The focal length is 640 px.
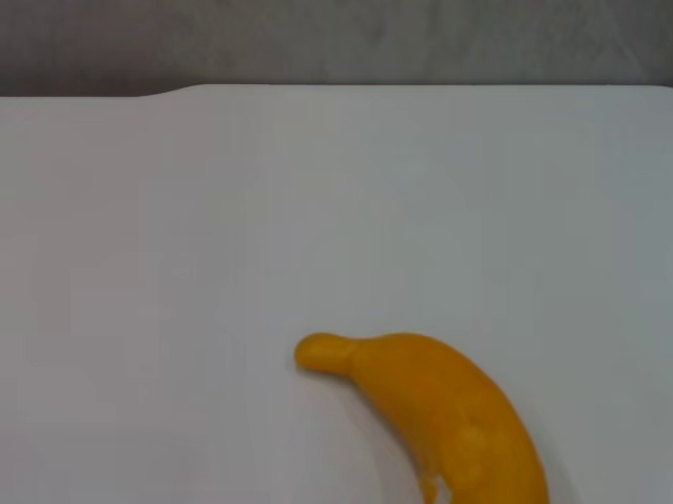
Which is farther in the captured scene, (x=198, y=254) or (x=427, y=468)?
(x=198, y=254)

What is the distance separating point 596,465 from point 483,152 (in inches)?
9.30

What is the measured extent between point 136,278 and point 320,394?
113mm

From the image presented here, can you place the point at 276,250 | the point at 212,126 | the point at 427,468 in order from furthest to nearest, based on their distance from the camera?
1. the point at 212,126
2. the point at 276,250
3. the point at 427,468

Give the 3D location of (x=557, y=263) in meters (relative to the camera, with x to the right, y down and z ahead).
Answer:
(0.117, 0.006, 0.340)

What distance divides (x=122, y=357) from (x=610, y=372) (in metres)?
0.210

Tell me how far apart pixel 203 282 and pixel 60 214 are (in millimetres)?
98

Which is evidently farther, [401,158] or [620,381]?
[401,158]

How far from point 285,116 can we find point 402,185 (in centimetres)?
11.1

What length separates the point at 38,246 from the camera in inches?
12.89

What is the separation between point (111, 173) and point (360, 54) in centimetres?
20.6

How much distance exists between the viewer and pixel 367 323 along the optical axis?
0.296m

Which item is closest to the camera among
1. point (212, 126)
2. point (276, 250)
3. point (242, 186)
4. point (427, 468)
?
point (427, 468)

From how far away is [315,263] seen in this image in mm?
329

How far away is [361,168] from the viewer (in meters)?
0.404

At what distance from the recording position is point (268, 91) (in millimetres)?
479

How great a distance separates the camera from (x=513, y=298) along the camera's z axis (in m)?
0.315

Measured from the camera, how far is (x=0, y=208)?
35.1 cm

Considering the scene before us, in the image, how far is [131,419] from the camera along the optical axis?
0.249 meters

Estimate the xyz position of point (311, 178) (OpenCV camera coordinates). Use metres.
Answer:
(-0.015, -0.045, 0.392)

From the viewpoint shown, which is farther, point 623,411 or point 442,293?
point 442,293

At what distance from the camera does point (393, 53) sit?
1.579 ft

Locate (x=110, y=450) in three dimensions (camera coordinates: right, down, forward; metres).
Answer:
(-0.083, 0.073, 0.238)
